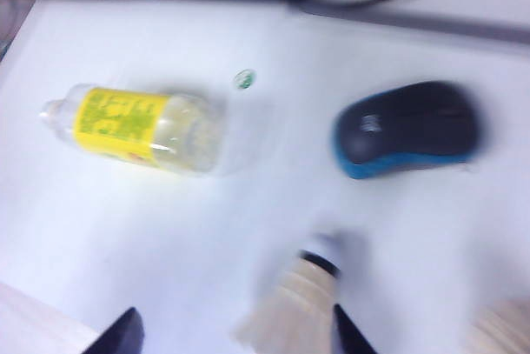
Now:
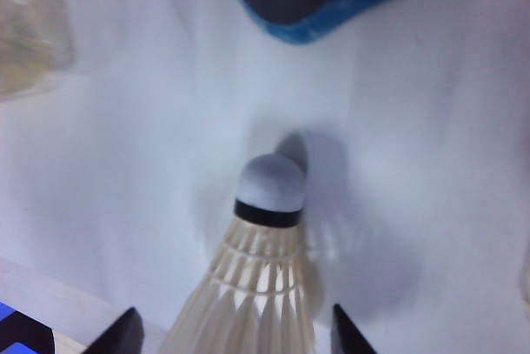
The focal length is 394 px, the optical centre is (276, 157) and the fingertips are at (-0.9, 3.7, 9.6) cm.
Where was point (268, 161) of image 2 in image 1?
[328, 234]
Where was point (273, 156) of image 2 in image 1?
[329, 235]
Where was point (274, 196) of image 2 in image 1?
[329, 251]
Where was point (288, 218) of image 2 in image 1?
[333, 269]
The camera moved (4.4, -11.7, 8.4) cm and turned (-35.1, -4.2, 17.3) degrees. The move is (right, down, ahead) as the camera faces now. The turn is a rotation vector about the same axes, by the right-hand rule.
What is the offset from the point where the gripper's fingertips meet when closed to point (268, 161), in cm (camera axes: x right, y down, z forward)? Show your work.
Same point in image 1: (328, 234)
Lens distortion: small
With the camera's turn undone = (328, 234) rotated by (35.1, 4.2, -17.3) degrees = (347, -43)
Parallax in y = -43 - 161 = -204 px
Pixels from centre = -43 - 157 = -200 px
Depth = (focal length * move down - pixels from centre * move ahead) / parallax = (394 * (-11.7) - (-200) * 8.4) / (-204) = (-4609.8 - (-1680)) / (-204) = -2929.8 / (-204) = 14.4 cm
Right of the camera = (x - centre x) * depth / focal length = (268 - 276) * 14.4 / 394 = -0.3 cm
Down from the camera = (y - centre y) * depth / focal length = (161 - 157) * 14.4 / 394 = 0.1 cm
From the fingertips = (right, down, depth) - fingertips = (-0.3, 0.1, 14.4) - (-0.9, 3.7, 9.6) = (0.6, -3.6, 4.8) cm
Between the fingers? no
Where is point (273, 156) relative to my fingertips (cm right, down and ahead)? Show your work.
Same point in image 1: (329, 235)
Lens distortion: small
With the camera's turn undone = (329, 235) rotated by (35.1, 4.2, -17.3) degrees = (348, -42)
Parallax in y = -42 - 156 = -198 px
Pixels from centre = -42 - 157 = -199 px
Depth = (focal length * move down - pixels from centre * move ahead) / parallax = (394 * (-11.7) - (-199) * 8.4) / (-198) = (-4609.8 - (-1671.6)) / (-198) = -2938.2 / (-198) = 14.8 cm
Right of the camera = (x - centre x) * depth / focal length = (273 - 276) * 14.8 / 394 = -0.1 cm
Down from the camera = (y - centre y) * depth / focal length = (156 - 157) * 14.8 / 394 = 0.0 cm
From the fingertips = (right, down, depth) - fingertips = (-0.1, 0.0, 14.8) - (-0.9, 3.7, 9.6) = (0.8, -3.7, 5.2) cm
Between the fingers? no
